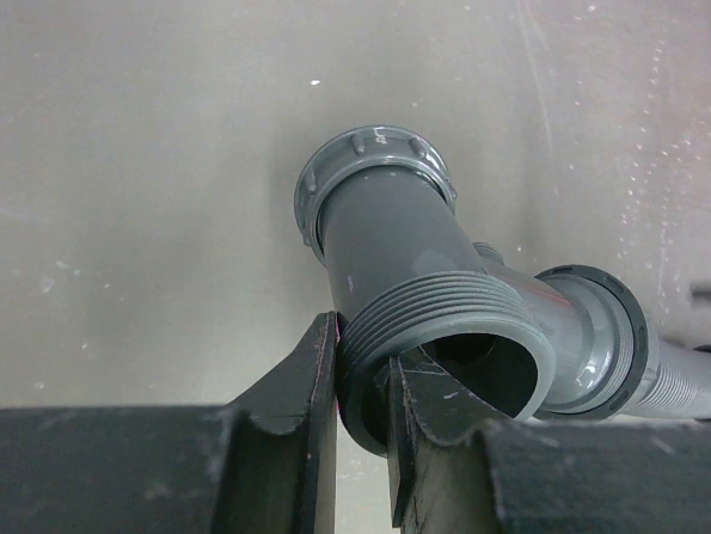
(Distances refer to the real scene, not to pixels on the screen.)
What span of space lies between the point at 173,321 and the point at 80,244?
0.178 ft

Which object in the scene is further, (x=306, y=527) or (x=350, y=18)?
(x=350, y=18)

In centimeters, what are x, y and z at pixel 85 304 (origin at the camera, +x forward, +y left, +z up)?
(21.2, 12.3, -1.7)

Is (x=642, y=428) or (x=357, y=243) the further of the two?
(x=357, y=243)

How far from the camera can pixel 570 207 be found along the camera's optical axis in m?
0.333

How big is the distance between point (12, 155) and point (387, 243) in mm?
176

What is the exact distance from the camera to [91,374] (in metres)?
0.212

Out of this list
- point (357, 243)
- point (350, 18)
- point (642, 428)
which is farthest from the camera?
point (350, 18)

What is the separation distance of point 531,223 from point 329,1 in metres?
0.190

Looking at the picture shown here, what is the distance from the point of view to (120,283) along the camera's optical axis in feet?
0.715

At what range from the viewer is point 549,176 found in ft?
1.068

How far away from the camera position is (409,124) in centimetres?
28.2

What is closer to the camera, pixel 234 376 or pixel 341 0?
pixel 234 376

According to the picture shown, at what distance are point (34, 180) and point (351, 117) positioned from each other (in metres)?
0.160

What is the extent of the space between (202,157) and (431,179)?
0.399ft

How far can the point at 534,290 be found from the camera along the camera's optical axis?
16.7 cm

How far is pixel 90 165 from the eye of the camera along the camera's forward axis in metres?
0.214

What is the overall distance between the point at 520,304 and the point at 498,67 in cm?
24.3

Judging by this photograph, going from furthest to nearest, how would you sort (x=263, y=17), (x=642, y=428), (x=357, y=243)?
1. (x=263, y=17)
2. (x=357, y=243)
3. (x=642, y=428)

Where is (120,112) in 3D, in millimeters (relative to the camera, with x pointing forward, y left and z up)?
(219, 111, 73)

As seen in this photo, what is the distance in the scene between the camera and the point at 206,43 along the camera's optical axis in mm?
236

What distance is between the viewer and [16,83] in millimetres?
203

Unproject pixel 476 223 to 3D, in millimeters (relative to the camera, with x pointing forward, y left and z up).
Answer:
(300, -78, 28)
